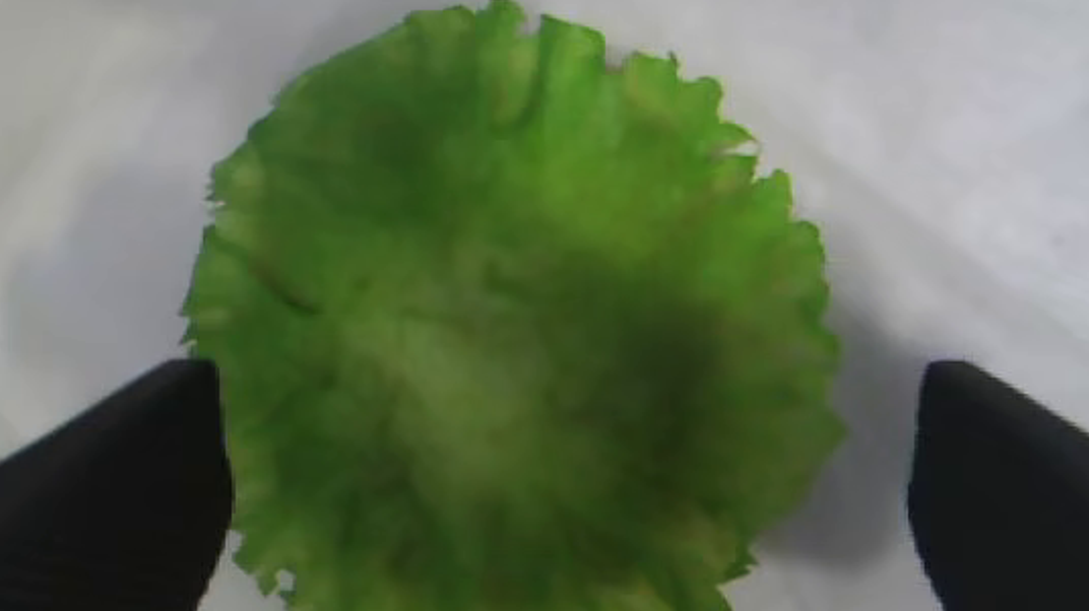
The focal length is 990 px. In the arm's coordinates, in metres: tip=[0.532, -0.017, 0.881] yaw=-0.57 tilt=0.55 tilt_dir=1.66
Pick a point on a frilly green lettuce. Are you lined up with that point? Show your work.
Frilly green lettuce: at (513, 362)
Spot straight below the gripper: (660, 428)
Offset right in the image ≈ -0.024 m
Offset up in the image ≈ 0.010 m
Image right, in the arm's axes = (cos(yaw), sin(yaw)) = (cos(-0.57), sin(-0.57)) = (0.842, -0.540)
Image up, in the arm's axes = (-sin(yaw), cos(yaw)) = (0.540, 0.842)
Move = offset right × image right + offset up × image up = -0.024 × (0.842, -0.540) + 0.010 × (0.540, 0.842) = (-0.015, 0.021) m
New position = tip + move = (0.532, -0.017) + (-0.015, 0.021) = (0.517, 0.004) m
Distance to move = √((-0.015)² + 0.021²) = 0.026 m
Lined up (within 0.02 m)? 0.026 ≥ 0.02, so no
